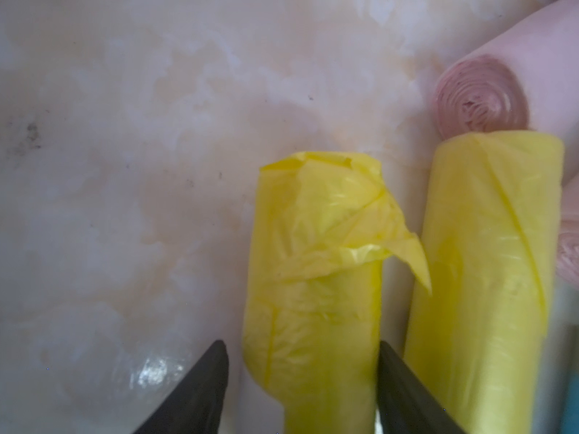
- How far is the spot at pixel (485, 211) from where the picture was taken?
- 0.085 m
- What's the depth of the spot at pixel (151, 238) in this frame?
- 0.106 m
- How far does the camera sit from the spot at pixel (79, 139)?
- 0.105 m
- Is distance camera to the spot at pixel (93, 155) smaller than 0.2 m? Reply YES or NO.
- YES
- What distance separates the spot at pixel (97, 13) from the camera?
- 0.109 m
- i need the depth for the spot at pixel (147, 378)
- 0.102 m
